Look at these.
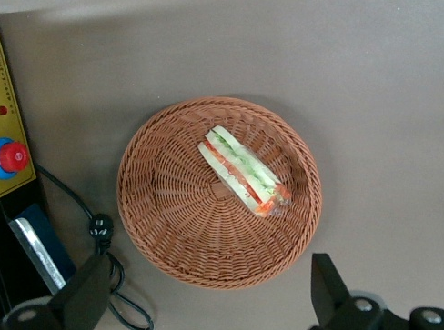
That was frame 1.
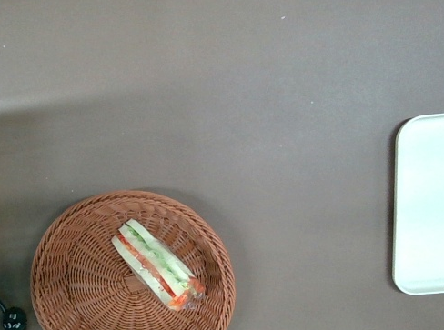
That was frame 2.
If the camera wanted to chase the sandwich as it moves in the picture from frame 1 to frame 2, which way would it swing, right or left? left
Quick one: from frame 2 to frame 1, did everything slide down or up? up
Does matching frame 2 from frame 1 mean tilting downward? no
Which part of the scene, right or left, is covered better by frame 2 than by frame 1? right
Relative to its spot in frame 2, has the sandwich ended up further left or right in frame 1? right
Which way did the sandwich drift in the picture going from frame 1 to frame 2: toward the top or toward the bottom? toward the bottom
